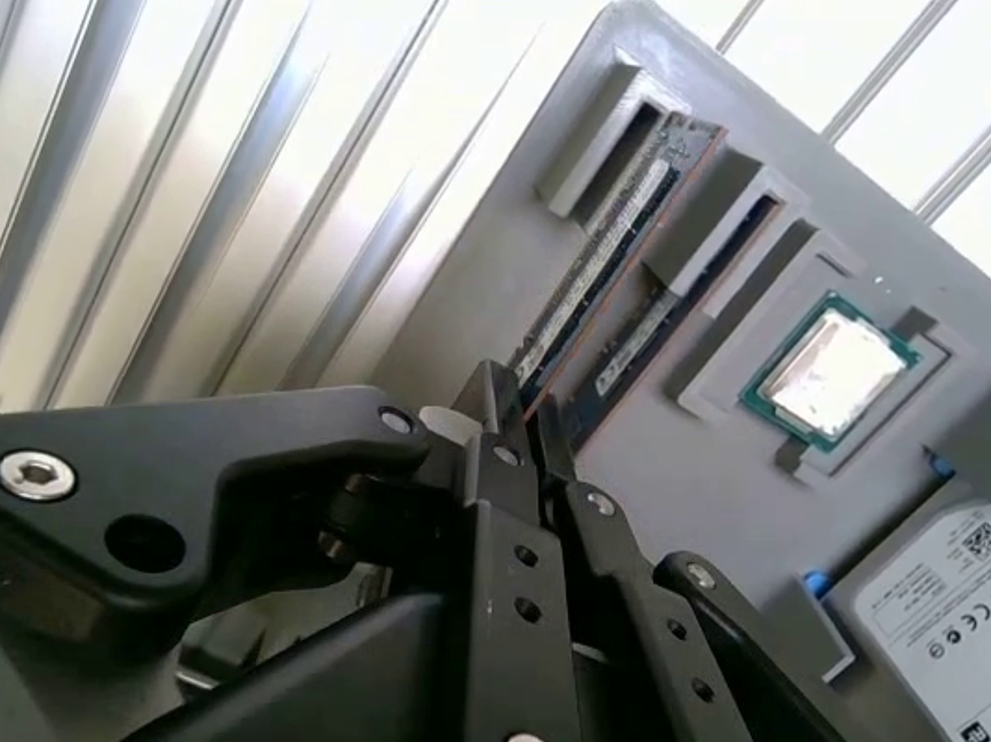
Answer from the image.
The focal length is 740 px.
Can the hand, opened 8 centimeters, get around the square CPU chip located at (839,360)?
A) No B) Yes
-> B
